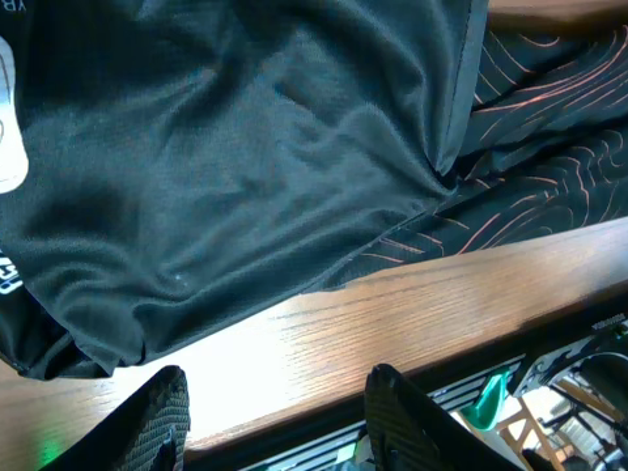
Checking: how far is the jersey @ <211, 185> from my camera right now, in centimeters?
About 15.8 centimeters.
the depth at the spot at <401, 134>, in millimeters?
Roughly 172 millimeters.
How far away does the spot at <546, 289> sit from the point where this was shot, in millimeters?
Somewhere near 389 millimeters.
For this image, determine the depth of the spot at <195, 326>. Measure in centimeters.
The depth is 19.6 centimeters.
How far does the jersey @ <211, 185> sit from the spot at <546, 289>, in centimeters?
34.1 centimeters
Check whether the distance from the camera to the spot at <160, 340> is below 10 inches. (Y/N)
Y.
